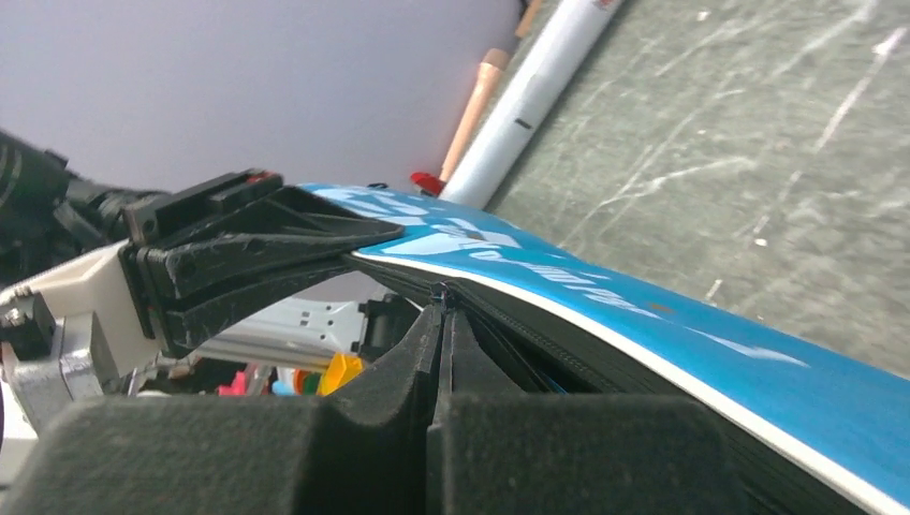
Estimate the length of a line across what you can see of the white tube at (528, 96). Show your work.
True size ~ 6.3 cm
Opposite edges: (508, 83), (549, 110)
Apparent size = sqrt((549 - 508)**2 + (110 - 83)**2) = 49 px
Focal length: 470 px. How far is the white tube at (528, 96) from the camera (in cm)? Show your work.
Depth = focal length * true size / apparent size = 470 * 6.3 / 49 = 60.4 cm
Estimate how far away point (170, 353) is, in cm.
22.6
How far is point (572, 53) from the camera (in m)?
0.581
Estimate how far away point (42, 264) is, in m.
0.237
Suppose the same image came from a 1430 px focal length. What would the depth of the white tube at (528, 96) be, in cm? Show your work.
Depth = focal length * true size / apparent size = 1430 * 6.3 / 49 = 183.9 cm
